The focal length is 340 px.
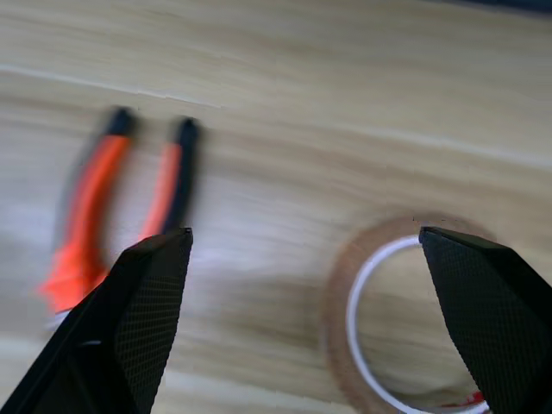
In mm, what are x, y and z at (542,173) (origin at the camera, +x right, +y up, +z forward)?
(163, 19, 202)

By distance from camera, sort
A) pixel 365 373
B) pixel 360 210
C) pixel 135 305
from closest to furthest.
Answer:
1. pixel 135 305
2. pixel 365 373
3. pixel 360 210

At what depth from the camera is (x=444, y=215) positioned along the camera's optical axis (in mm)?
189

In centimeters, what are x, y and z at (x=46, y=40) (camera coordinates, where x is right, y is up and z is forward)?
(-13.7, 10.1, 20.5)

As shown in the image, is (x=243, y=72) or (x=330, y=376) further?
(x=243, y=72)

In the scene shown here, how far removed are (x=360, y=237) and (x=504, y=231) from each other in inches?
3.35

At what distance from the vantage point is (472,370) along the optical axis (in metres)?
0.08

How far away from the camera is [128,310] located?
61 mm

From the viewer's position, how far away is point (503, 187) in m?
0.20

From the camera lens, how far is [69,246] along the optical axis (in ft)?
0.54

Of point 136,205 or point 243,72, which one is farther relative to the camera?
point 243,72

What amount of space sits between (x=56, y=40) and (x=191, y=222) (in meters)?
0.14

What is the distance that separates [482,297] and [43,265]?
188 millimetres

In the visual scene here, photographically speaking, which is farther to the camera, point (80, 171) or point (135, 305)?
point (80, 171)

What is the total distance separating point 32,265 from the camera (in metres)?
0.17

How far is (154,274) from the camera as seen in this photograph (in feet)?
0.24

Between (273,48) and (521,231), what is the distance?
18.2 centimetres

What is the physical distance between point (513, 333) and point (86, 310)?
0.08m

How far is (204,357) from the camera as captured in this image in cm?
16.6

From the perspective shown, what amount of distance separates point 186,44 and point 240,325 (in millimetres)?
169

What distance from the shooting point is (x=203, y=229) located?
0.588ft

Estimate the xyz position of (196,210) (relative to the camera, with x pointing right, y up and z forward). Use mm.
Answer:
(-40, -2, 182)

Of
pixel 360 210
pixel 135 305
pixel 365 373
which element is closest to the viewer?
pixel 135 305
